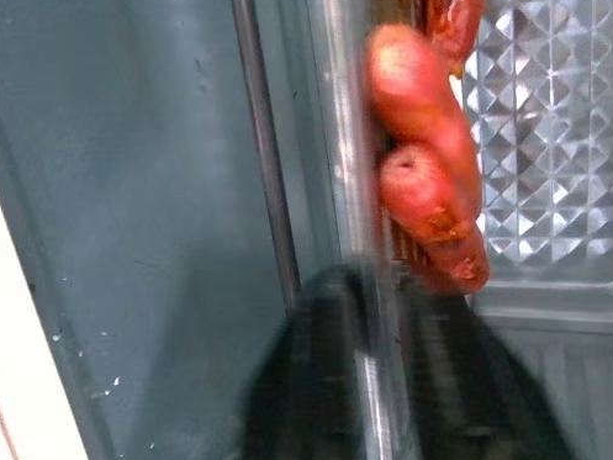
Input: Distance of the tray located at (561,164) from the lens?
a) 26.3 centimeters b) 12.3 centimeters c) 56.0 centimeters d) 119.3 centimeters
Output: a)
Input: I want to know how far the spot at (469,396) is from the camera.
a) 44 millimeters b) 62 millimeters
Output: b)
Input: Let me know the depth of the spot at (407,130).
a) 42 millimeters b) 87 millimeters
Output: b)
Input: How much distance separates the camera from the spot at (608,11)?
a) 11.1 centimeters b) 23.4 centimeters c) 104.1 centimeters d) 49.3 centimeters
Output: b)
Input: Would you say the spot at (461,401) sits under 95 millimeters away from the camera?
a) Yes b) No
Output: a)
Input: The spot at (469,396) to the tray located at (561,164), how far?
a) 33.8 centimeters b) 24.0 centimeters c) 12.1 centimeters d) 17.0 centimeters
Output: b)
